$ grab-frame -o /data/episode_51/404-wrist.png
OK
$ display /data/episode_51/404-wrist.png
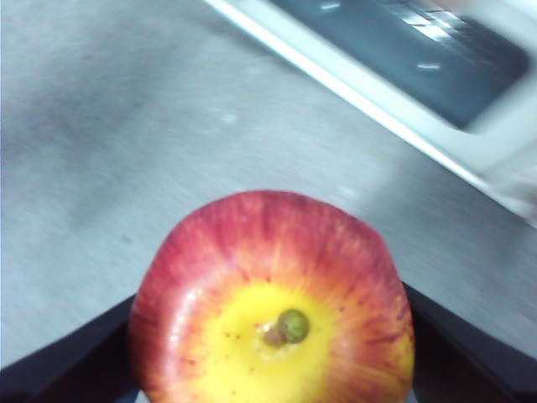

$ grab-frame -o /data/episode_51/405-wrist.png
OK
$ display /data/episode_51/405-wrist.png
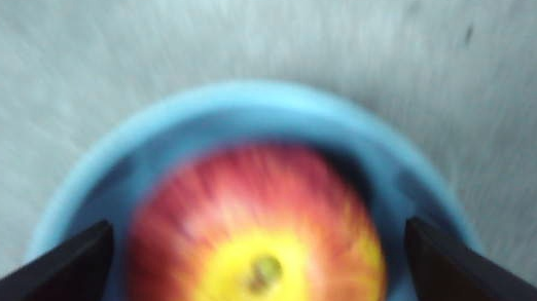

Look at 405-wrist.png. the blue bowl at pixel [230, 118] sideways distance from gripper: left: 0.9 cm
